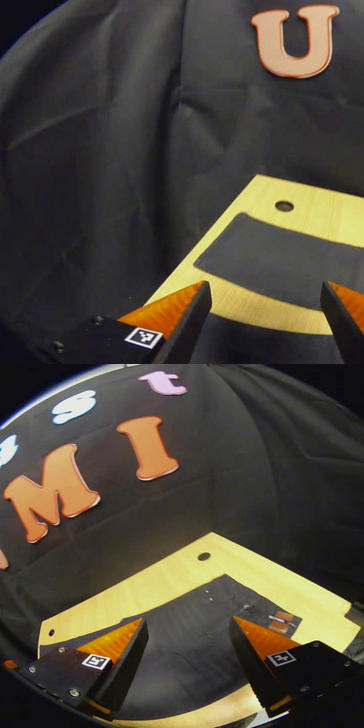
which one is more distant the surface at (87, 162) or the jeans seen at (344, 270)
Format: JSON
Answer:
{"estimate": "surface at (87, 162)"}
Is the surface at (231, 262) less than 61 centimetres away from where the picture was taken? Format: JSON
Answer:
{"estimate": true}
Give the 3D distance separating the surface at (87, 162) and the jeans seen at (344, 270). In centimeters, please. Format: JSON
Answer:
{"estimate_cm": 74.8}
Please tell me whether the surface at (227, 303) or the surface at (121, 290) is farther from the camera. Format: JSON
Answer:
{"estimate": "surface at (121, 290)"}
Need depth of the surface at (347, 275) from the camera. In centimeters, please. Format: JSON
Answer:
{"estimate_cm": 26.5}
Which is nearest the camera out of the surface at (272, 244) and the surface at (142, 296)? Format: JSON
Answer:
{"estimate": "surface at (272, 244)"}
